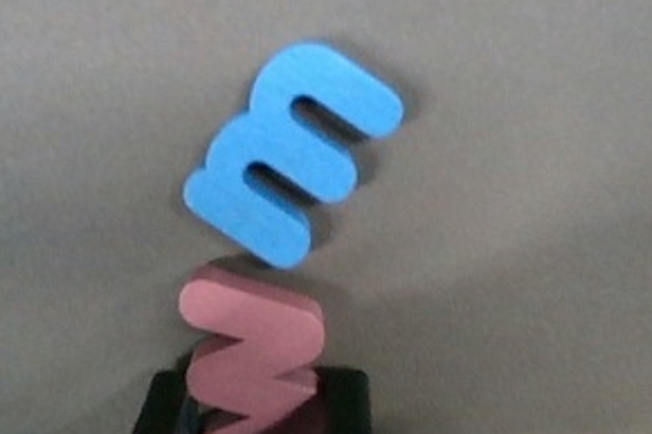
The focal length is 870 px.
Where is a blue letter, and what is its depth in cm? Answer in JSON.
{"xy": [293, 154], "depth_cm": 15.0}
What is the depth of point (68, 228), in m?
0.16
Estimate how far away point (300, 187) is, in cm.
15.7
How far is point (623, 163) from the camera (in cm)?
15.4
